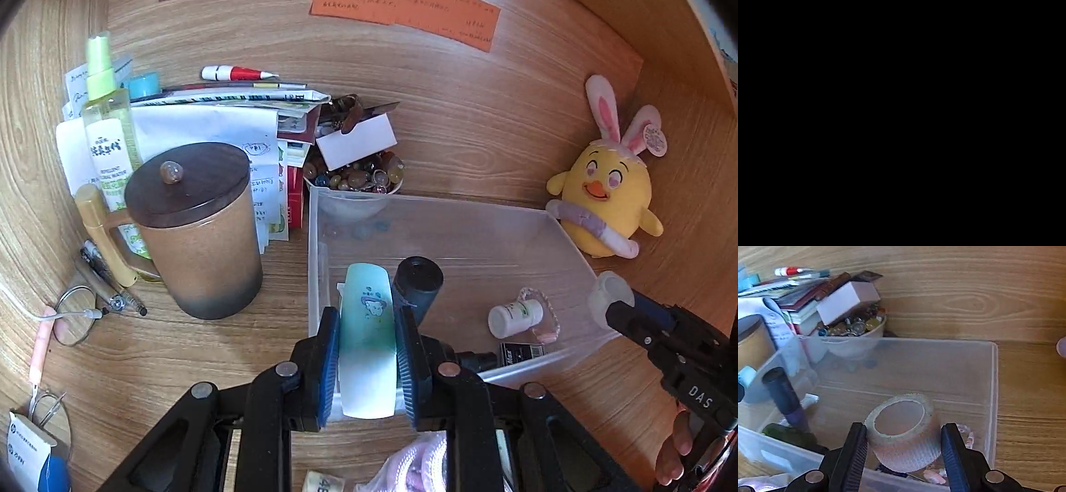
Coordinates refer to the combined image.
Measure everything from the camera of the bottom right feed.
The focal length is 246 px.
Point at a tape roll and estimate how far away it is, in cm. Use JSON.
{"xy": [905, 439], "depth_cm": 10.8}
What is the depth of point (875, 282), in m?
0.37
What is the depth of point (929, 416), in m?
0.12
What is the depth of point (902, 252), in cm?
33.2
